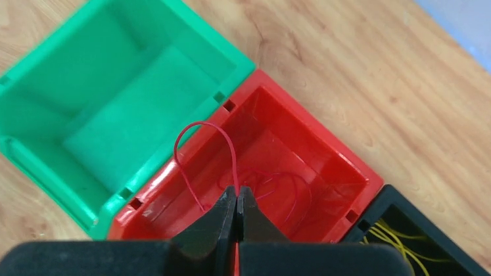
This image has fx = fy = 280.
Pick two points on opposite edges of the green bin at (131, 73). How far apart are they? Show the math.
Real size ≈ 11.5 cm
Edge pixels: (47, 39), (171, 149)
Size in pixels = √((171 − 47)² + (149 − 39)²) = 166 px
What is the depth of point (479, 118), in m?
0.288
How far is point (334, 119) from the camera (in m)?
0.279
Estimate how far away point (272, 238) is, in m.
0.081
